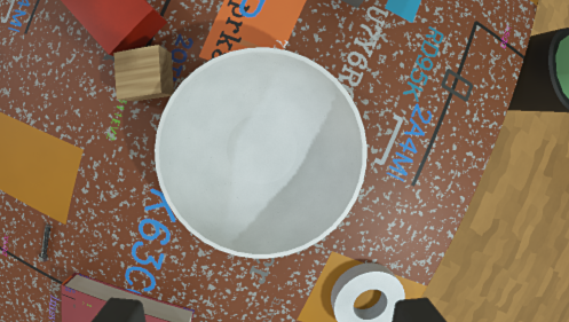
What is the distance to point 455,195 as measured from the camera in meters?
0.29

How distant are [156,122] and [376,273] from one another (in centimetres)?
22.4

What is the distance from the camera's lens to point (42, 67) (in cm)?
26.2

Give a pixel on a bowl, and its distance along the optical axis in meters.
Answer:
[260, 152], 0.278 meters

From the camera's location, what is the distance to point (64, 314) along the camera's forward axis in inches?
10.27

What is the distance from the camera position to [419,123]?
28.5 centimetres

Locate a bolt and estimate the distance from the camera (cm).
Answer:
[45,244], 27.5 cm

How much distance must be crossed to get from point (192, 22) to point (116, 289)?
0.25 metres

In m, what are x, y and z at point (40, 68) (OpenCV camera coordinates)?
(-0.224, -0.092, 0.262)

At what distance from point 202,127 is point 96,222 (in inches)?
5.31

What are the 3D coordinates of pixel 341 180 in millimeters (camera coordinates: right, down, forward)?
(42, 14, 255)

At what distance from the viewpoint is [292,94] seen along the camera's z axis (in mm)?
264

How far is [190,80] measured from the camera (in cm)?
22.0

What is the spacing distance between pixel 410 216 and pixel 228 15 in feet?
0.76

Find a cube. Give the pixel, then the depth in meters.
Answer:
(143, 73), 0.235 meters

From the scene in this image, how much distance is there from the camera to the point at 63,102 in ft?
0.88

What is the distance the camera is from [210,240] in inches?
9.18
